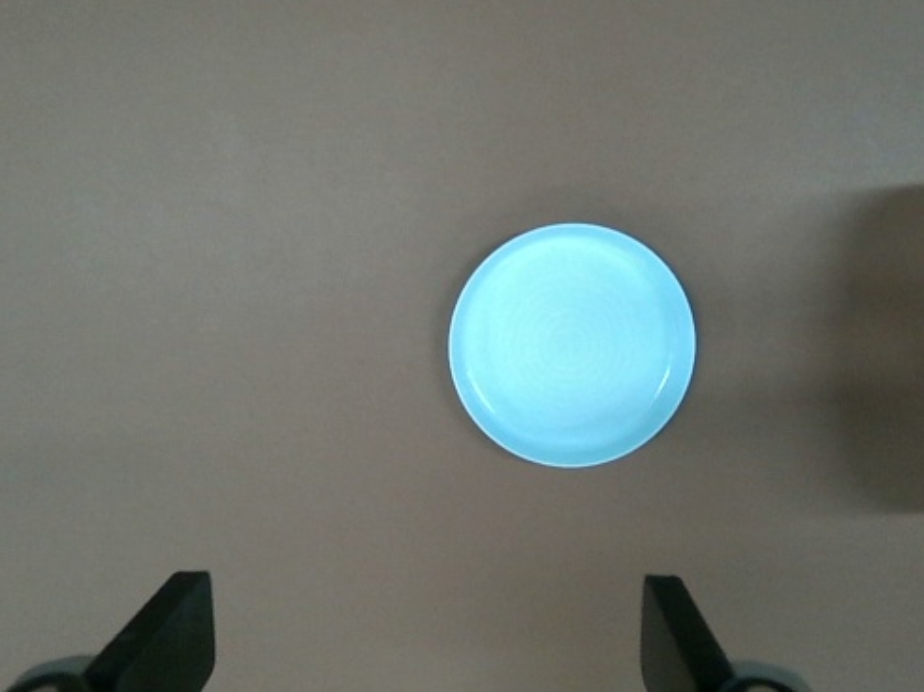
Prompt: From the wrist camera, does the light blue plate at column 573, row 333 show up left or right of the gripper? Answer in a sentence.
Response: Aligning the TCP with the light blue plate at column 573, row 333 requires a shift to the right.

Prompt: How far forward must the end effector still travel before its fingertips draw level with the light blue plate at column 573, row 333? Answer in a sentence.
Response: For the fingertips to be even with the light blue plate at column 573, row 333, the arm must advance 40.3 cm.

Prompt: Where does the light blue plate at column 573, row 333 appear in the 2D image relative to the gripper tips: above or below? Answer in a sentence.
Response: The light blue plate at column 573, row 333 appears above the gripper tips in the 2D image.

